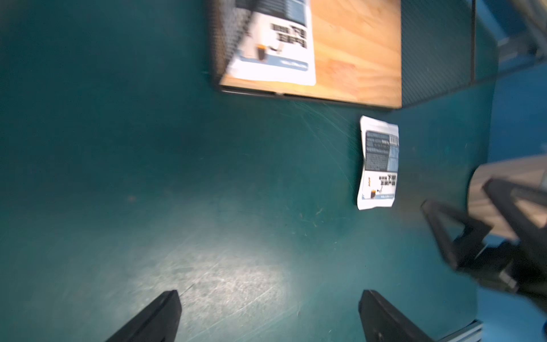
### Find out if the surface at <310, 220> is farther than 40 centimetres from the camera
No.

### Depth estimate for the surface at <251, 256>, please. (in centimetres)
The depth is 20.5 centimetres.

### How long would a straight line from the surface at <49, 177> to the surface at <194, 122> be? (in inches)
Looks like 4.2 inches.

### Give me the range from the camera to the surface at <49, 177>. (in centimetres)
That's 13.4 centimetres.

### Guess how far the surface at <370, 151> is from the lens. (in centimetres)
The depth is 27.3 centimetres.

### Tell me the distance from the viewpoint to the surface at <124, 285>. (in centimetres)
The surface at <124, 285> sits about 15.6 centimetres away.

